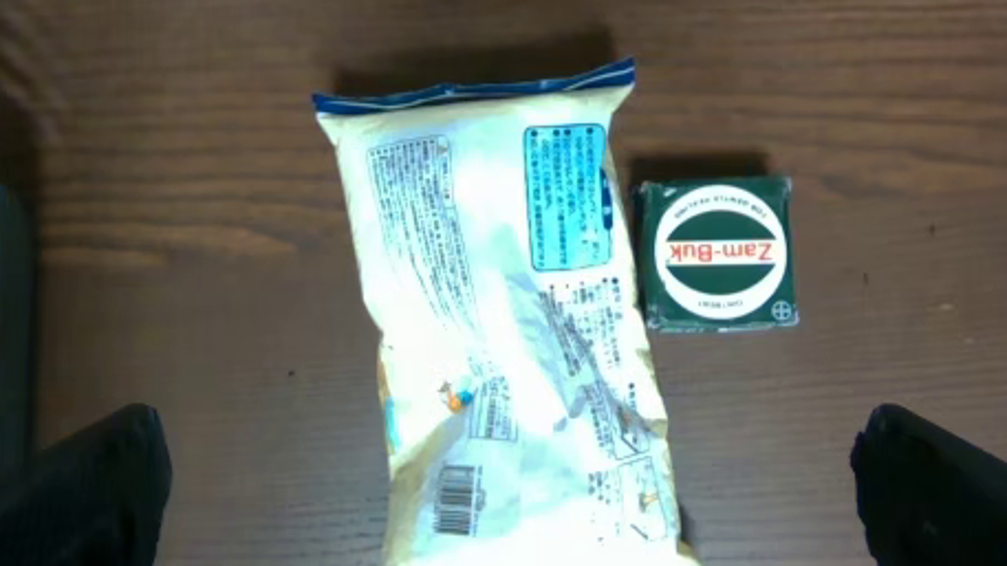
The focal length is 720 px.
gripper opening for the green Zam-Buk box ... 0.063 m
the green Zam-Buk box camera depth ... 0.298 m
